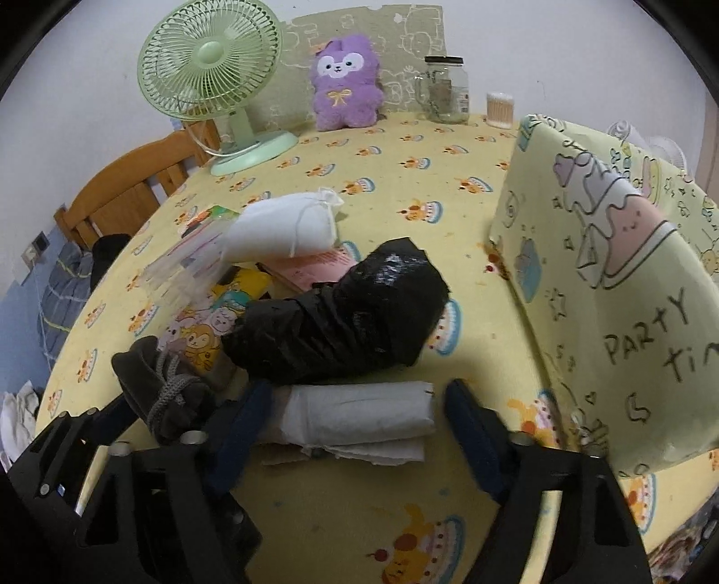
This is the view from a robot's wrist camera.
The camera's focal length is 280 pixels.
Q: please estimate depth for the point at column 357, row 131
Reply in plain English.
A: The camera is separated from the point at column 357, row 131 by 427 mm.
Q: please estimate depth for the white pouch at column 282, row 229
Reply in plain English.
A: The camera is separated from the white pouch at column 282, row 229 by 160 mm.
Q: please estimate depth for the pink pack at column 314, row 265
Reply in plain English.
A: The camera is separated from the pink pack at column 314, row 265 by 178 mm.
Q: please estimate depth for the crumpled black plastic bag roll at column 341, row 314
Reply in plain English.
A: The camera is separated from the crumpled black plastic bag roll at column 341, row 314 by 122 mm.
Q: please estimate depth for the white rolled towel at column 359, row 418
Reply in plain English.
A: The camera is separated from the white rolled towel at column 359, row 418 by 103 mm.
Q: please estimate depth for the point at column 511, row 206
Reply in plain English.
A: The camera is separated from the point at column 511, row 206 by 135 mm.
